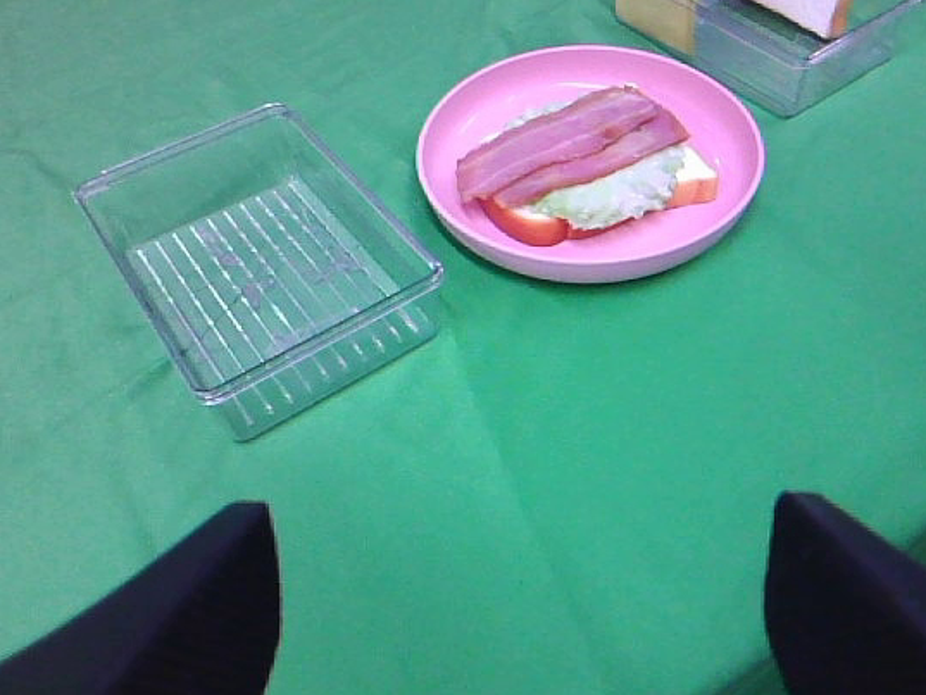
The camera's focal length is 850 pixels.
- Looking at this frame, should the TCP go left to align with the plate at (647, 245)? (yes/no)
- No.
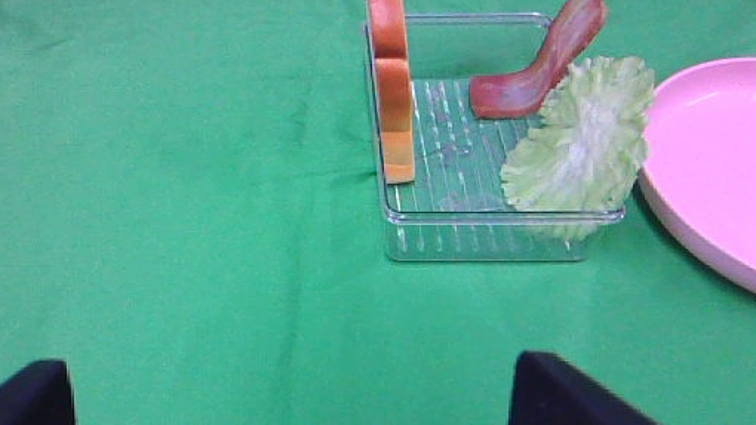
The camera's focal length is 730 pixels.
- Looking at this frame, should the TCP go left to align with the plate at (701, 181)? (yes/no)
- No.
